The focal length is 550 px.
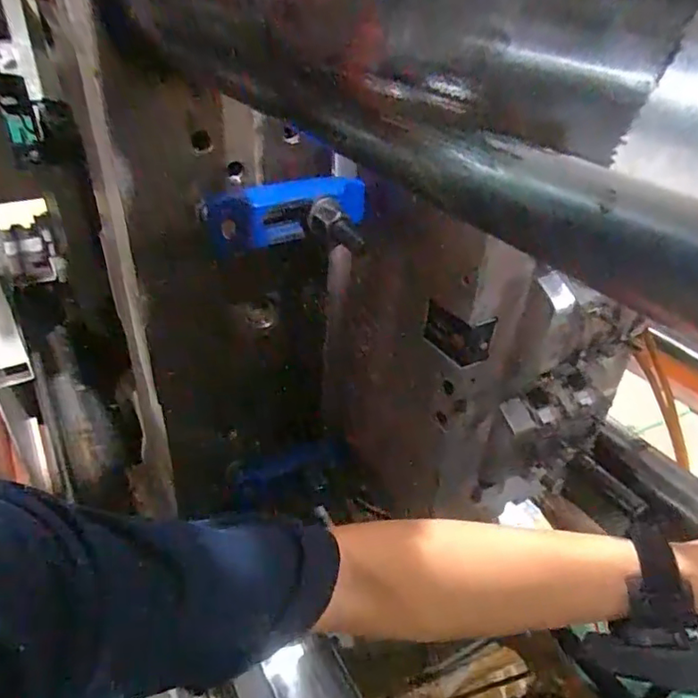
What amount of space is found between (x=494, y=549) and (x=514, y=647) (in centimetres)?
117.0

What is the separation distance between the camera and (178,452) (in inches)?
23.18

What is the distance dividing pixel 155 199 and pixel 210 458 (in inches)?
11.18

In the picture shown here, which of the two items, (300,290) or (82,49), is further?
(300,290)

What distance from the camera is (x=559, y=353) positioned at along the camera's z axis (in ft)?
1.414

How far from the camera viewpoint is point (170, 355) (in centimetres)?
55.0

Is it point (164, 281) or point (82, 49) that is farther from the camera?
point (164, 281)

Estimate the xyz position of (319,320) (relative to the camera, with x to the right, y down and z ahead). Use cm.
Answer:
(-2.9, -2.7, 52.5)

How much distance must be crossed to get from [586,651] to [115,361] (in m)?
1.224

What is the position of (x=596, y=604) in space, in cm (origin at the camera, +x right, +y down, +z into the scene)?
(14.9, 15.4, 33.0)

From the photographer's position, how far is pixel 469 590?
33.7 centimetres

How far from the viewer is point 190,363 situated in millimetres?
557

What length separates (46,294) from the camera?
1001 millimetres

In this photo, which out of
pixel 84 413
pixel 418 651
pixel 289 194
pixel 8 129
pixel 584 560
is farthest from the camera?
pixel 418 651

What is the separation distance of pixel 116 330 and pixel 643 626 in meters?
1.290

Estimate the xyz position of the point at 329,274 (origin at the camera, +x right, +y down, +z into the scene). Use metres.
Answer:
(-0.017, -0.066, 0.486)

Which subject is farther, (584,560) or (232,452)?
(232,452)

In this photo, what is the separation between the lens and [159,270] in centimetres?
49.2

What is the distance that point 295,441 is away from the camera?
1.903 feet

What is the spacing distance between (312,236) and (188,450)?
0.931 ft

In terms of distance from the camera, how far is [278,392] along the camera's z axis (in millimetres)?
568

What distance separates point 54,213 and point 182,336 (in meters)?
0.602

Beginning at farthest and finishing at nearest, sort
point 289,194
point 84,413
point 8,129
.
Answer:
point 84,413 > point 8,129 > point 289,194
